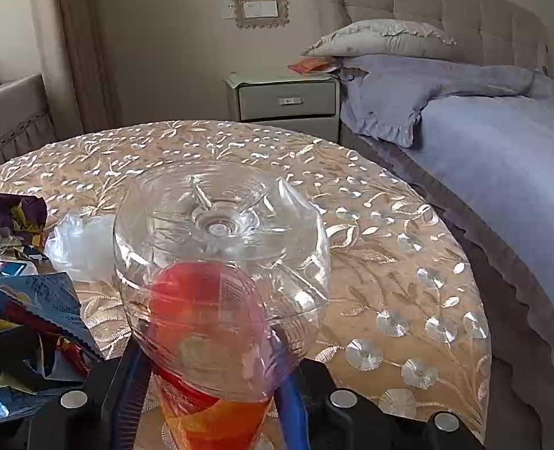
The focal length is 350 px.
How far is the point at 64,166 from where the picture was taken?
0.471 metres

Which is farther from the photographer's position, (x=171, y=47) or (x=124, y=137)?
(x=171, y=47)

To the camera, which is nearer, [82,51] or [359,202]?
[359,202]

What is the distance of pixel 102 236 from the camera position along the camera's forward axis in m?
0.246

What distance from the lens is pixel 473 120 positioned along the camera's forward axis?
843mm

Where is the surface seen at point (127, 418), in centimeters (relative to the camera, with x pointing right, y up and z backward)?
(-3.4, -4.6, -7.0)

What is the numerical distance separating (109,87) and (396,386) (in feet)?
5.456

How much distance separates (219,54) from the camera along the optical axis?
1.617 meters

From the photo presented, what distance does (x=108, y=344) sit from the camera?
0.207 meters

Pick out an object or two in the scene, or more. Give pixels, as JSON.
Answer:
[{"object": "bed", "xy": [526, 170]}, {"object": "red-orange label", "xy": [216, 307]}]

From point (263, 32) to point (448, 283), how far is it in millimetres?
1699

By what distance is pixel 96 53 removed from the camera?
1251mm

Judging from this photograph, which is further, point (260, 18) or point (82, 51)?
point (260, 18)

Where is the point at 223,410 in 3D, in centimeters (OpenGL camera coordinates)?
(-1.3, -5.0, -8.6)

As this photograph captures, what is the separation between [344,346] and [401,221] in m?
0.166

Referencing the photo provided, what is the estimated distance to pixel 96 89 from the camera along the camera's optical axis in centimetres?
123.9

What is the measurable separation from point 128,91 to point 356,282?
1.676 m

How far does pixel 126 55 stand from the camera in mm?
1462
